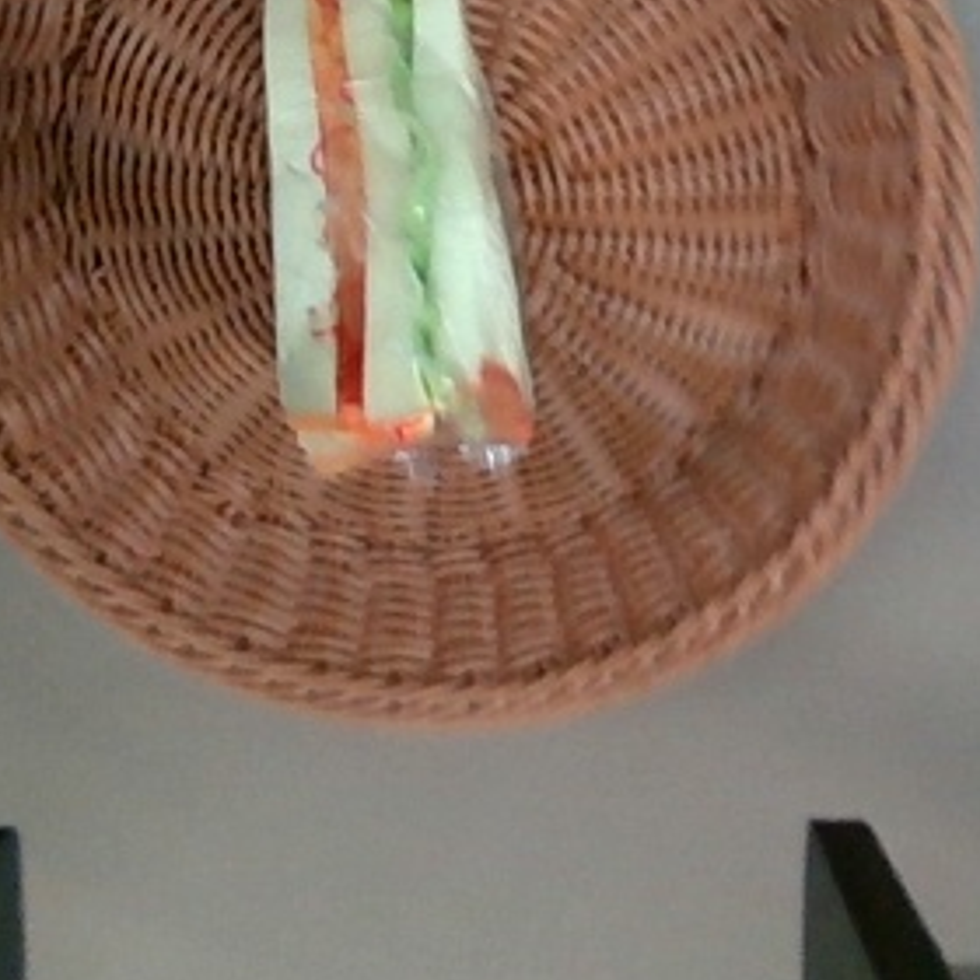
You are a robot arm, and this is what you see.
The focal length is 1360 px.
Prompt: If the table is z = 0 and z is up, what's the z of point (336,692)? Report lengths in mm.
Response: 55 mm.

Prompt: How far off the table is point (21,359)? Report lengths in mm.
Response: 35 mm.

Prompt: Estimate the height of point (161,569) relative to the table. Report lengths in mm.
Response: 43 mm.

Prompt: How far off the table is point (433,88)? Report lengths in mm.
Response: 75 mm.

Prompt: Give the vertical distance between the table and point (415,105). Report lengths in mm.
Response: 79 mm.

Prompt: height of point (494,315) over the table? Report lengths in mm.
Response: 109 mm.

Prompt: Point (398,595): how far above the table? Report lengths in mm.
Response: 27 mm.

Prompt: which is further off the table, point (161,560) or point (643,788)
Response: Point (161,560).

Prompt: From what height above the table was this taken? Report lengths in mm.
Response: 396 mm.

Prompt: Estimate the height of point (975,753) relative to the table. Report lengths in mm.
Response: 0 mm.

